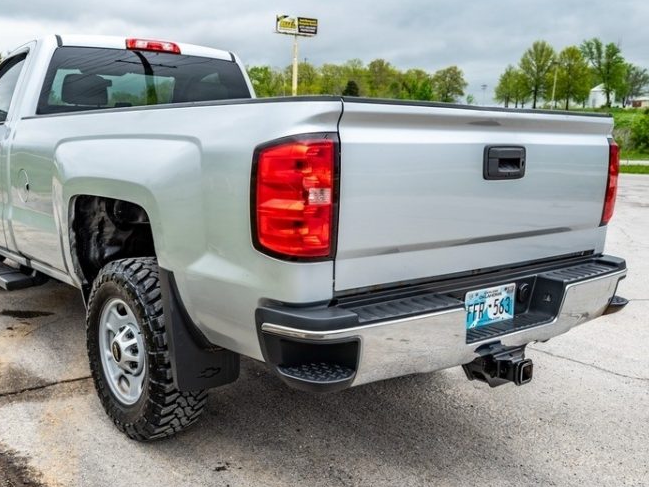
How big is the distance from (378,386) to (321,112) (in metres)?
2.10

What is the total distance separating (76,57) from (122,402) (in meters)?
2.33

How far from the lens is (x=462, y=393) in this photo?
3961mm

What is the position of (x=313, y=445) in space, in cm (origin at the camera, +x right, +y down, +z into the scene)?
(-5, 96, 323)

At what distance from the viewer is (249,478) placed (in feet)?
9.55

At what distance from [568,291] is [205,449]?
1802 mm

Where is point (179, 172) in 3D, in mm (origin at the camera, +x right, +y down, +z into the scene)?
(-583, -286, 2693)

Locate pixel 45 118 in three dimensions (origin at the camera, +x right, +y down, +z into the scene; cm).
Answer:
(-161, -72, 380)

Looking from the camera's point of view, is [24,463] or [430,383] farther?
[430,383]

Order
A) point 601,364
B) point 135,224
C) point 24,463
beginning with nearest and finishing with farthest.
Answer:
point 24,463
point 135,224
point 601,364

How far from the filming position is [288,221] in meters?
2.33

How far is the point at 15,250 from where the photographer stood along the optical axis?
173 inches

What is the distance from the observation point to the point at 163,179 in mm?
2766

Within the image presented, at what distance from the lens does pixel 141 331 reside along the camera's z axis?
2.90 metres

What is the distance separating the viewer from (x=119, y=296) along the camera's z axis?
3.06 meters

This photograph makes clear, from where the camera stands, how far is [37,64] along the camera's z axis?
4200 millimetres

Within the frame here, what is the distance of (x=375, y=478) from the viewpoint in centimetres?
297

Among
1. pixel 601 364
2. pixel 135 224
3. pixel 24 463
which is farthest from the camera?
pixel 601 364

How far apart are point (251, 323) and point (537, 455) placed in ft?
5.33

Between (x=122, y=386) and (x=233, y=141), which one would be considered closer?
(x=233, y=141)

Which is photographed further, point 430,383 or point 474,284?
point 430,383

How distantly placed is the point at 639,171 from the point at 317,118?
22.8 m

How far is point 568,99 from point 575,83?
1.82m
